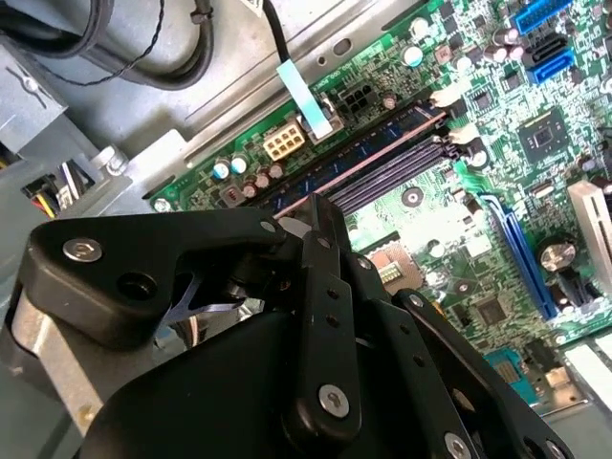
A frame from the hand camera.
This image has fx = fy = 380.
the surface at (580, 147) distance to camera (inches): 7.8
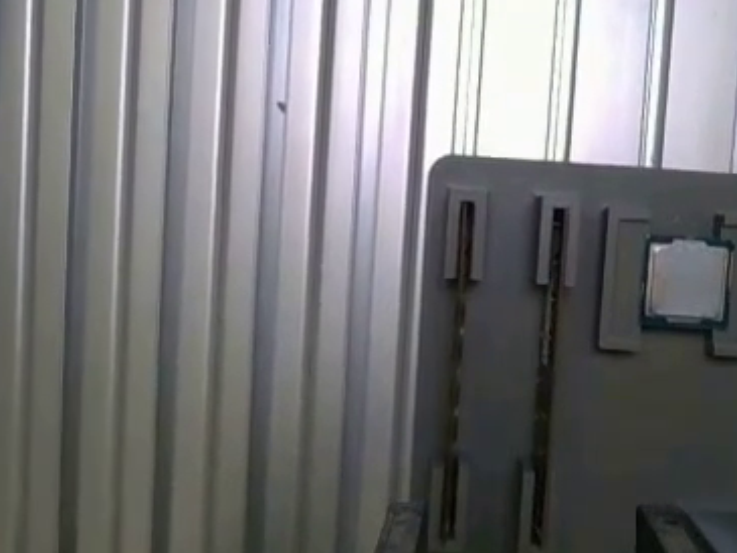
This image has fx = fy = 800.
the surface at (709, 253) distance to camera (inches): 12.0
